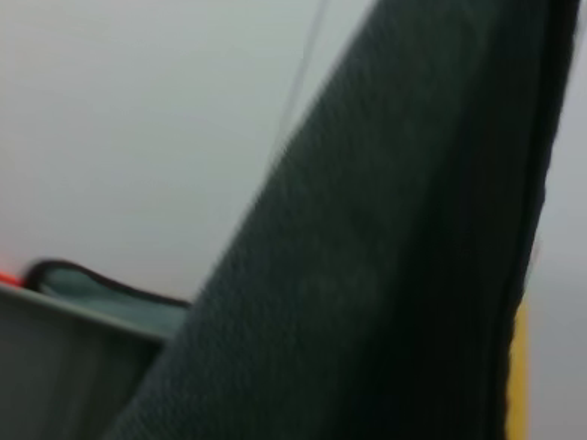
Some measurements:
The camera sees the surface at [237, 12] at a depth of 0.591 meters.
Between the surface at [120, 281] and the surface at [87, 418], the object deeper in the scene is the surface at [120, 281].
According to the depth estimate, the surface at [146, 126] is 0.538 meters from the camera.
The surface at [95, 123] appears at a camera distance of 0.512 meters.
